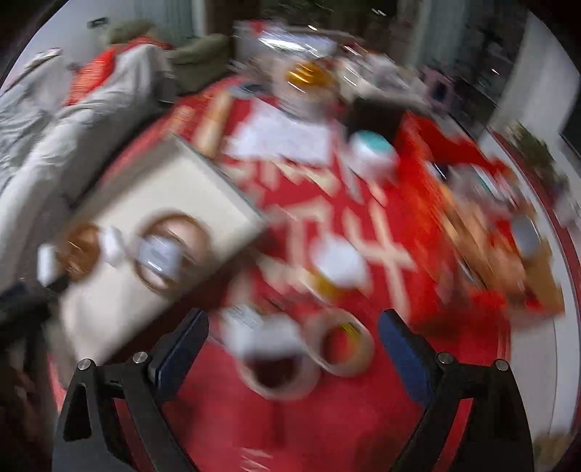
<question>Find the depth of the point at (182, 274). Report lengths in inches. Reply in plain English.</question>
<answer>The camera sees the point at (182, 274) at a depth of 7.0 in.</answer>
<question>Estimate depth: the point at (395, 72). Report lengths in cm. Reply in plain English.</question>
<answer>The point at (395, 72) lies at roughly 26.1 cm from the camera.</answer>
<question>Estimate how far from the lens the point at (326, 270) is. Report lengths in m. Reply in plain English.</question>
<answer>Seen from the camera, the point at (326, 270) lies at a depth of 0.154 m.</answer>
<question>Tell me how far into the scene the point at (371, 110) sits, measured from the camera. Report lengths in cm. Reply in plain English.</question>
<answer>The distance from the camera to the point at (371, 110) is 27.5 cm.</answer>
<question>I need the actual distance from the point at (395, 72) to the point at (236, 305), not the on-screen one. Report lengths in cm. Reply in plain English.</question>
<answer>Between the point at (395, 72) and the point at (236, 305), the distance is 42.2 cm.</answer>
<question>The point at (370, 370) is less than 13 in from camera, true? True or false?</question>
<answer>true</answer>
